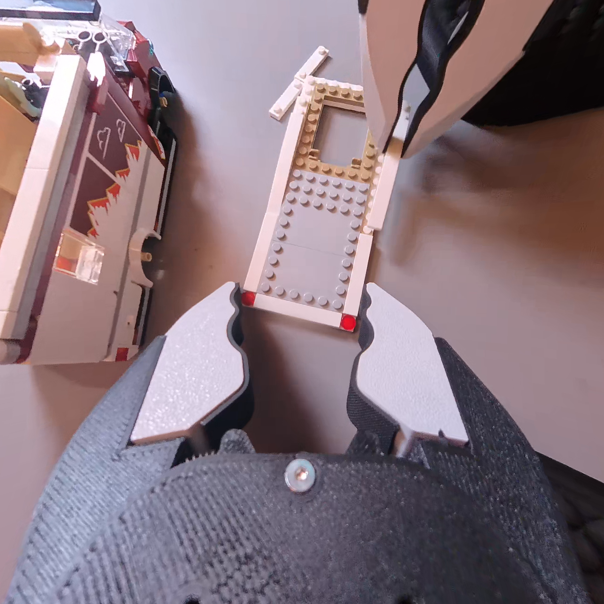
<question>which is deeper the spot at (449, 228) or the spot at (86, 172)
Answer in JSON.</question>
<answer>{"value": "spot at (449, 228)"}</answer>
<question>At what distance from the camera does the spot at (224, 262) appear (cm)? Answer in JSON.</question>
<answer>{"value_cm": 15.0}</answer>
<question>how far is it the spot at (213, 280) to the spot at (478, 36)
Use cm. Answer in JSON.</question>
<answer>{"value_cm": 15.7}</answer>
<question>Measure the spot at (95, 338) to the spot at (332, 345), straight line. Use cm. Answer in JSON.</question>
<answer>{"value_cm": 10.9}</answer>
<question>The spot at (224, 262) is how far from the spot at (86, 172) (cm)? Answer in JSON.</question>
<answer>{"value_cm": 6.9}</answer>
